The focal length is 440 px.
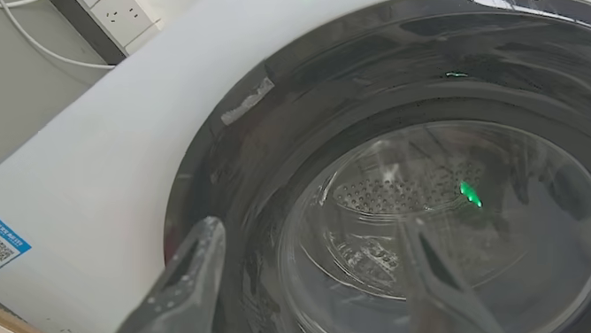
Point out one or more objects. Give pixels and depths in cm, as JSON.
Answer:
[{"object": "power strip", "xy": [122, 0], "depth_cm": 95.4}]

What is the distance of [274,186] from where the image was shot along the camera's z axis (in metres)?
0.364

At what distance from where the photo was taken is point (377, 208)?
17.29 inches

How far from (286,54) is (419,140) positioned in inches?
5.77

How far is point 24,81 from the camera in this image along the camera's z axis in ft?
2.613

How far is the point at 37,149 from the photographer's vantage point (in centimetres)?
39.5

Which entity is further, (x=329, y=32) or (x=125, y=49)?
(x=125, y=49)

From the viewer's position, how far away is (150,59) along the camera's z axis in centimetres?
33.9

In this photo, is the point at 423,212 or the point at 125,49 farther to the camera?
the point at 125,49

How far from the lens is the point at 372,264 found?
0.480 m

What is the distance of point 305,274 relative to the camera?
45.6 centimetres

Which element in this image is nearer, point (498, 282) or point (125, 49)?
point (498, 282)

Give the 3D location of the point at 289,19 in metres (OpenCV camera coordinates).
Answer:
(-0.004, -0.102, 0.311)

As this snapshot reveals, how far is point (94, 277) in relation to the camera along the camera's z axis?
0.470 meters

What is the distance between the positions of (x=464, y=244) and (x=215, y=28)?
0.325 m

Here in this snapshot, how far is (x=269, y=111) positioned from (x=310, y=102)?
0.098 feet

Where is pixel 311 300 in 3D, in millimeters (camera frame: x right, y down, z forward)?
(17, 146, 463)

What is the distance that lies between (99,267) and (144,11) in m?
0.674
